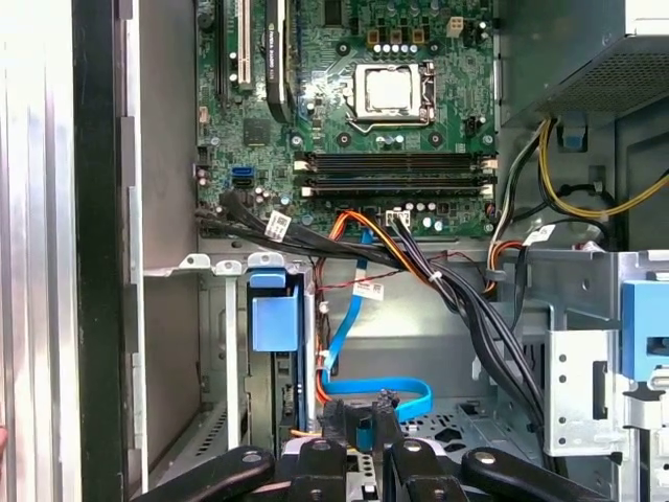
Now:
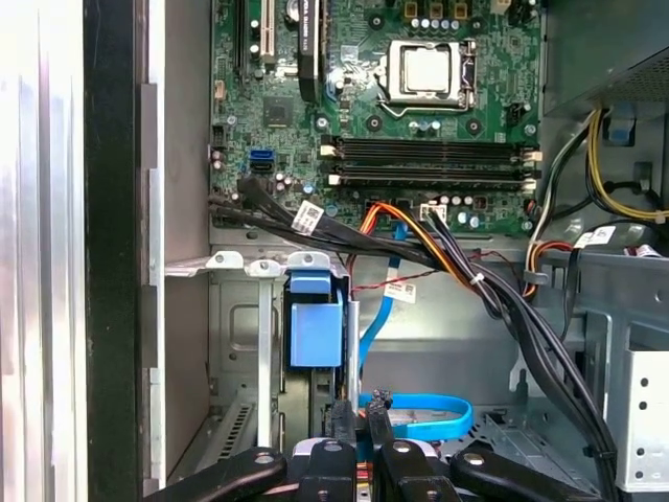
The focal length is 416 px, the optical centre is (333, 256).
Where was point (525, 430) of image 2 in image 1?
[495, 419]
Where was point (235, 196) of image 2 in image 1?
[219, 209]
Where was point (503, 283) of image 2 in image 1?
[459, 280]
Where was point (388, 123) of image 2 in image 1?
[357, 139]
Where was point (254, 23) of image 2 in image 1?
[232, 55]
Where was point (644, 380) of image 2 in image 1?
[562, 356]
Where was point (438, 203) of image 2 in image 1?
[402, 209]
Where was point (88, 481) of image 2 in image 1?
[81, 450]
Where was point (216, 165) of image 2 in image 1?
[202, 182]
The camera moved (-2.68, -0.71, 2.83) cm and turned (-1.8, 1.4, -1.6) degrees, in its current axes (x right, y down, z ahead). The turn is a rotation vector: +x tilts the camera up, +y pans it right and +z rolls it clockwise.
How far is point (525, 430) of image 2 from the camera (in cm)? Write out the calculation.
Same point in image 1: (495, 419)
Lens distortion: small
Corrected for the turn = (495, 419) rotated by (1.8, -1.4, 1.6) degrees = (477, 407)
Disparity in x = 477 - 525 = -48 px
Pixels from centre = 477 - 333 = 144 px
Depth = (focal length * move right - pixels from centre * move ahead) / disparity = (416 * (-2.68) - 144 * 2.83) / (-48) = (-1114.88 - 407.52) / (-48) = -1522.4 / (-48) = 31.7 cm
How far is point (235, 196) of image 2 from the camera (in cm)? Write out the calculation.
Same point in image 1: (219, 209)
Lens distortion: small
Corrected for the turn = (219, 209) rotated by (1.8, -1.4, 1.6) degrees = (209, 192)
Disparity in x = 209 - 235 = -26 px
Pixels from centre = 209 - 333 = -124 px
Depth = (focal length * move right - pixels from centre * move ahead) / disparity = (416 * (-2.68) - (-124) * 2.83) / (-26) = (-1114.88 - (-350.92)) / (-26) = -763.96 / (-26) = 29.4 cm
